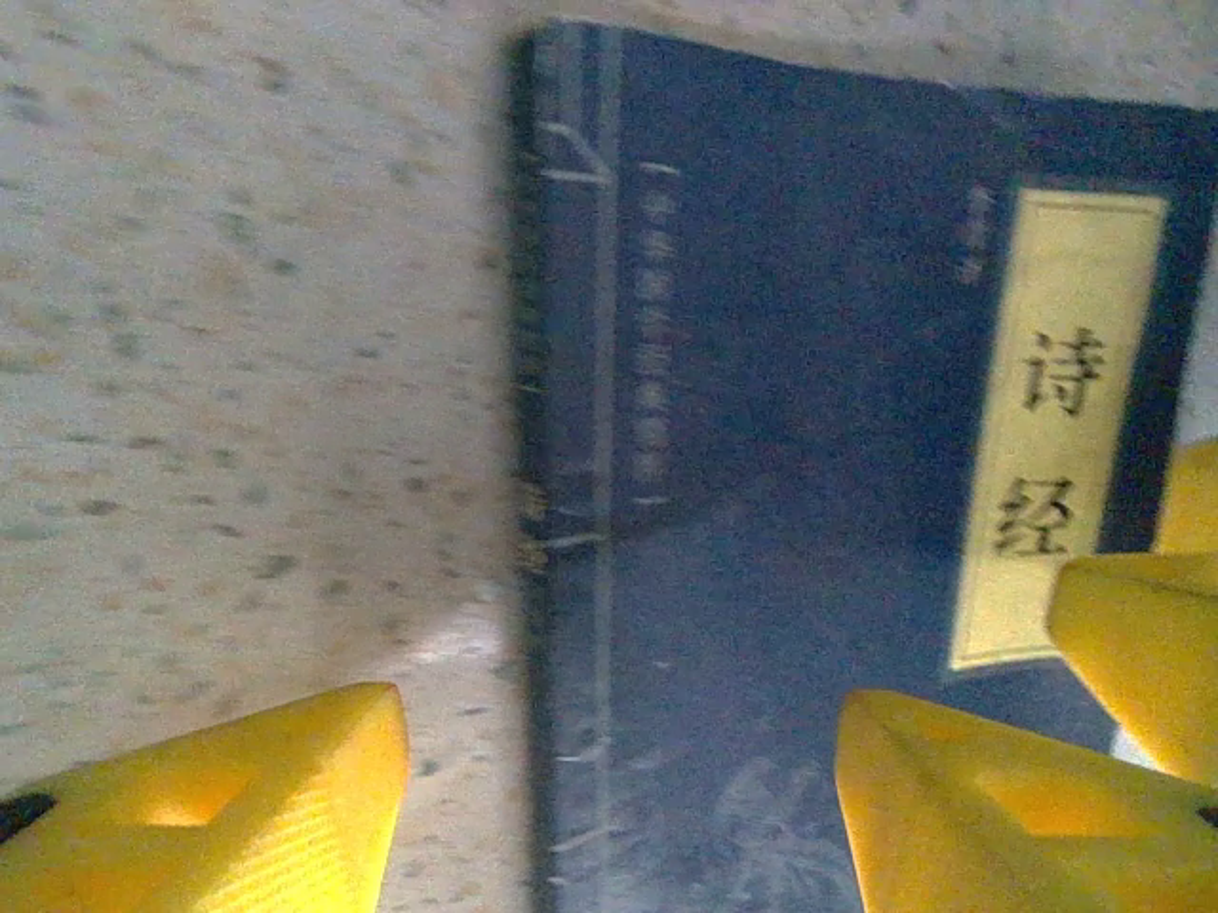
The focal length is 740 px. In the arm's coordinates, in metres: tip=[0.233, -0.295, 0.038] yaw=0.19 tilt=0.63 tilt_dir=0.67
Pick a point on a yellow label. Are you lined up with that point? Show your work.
Yellow label: pixel (1085, 248)
Going straight down, the gripper lands at: (544, 663)
Error right in the picture ≈ 0.099 m
Error up in the picture ≈ 0.063 m
Picture right, in the arm's axes = (cos(yaw), sin(yaw)) = (cos(0.19), sin(0.19)) = (0.982, 0.189)
Picture up, in the arm's axes = (-sin(yaw), cos(yaw)) = (-0.189, 0.982)
Move = error right × picture right + error up × picture up = 0.099 × (0.982, 0.189) + 0.063 × (-0.189, 0.982) = (0.085, 0.081) m
Goal = tip + move = (0.233, -0.295) + (0.085, 0.081) = (0.318, -0.214) m
Distance to move = √(0.085² + 0.081²) = 0.117 m
Lined up (within 0.02 m)? 0.117 ≥ 0.02, so no
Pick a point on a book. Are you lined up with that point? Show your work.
Book: pixel (851, 324)
Going straight down, the gripper lands at: (544, 663)
Error right in the picture ≈ 0.052 m
Error up in the picture ≈ 0.050 m
Picture right, in the arm's axes = (cos(yaw), sin(yaw)) = (cos(0.19), sin(0.19)) = (0.982, 0.189)
Picture up, in the arm's axes = (-sin(yaw), cos(yaw)) = (-0.189, 0.982)
Move = error right × picture right + error up × picture up = 0.052 × (0.982, 0.189) + 0.050 × (-0.189, 0.982) = (0.042, 0.059) m
Goal = tip + move = (0.233, -0.295) + (0.042, 0.059) = (0.275, -0.236) m
Distance to move = √(0.042² + 0.059²) = 0.072 m
Lined up (within 0.02 m)? 0.072 ≥ 0.02, so no
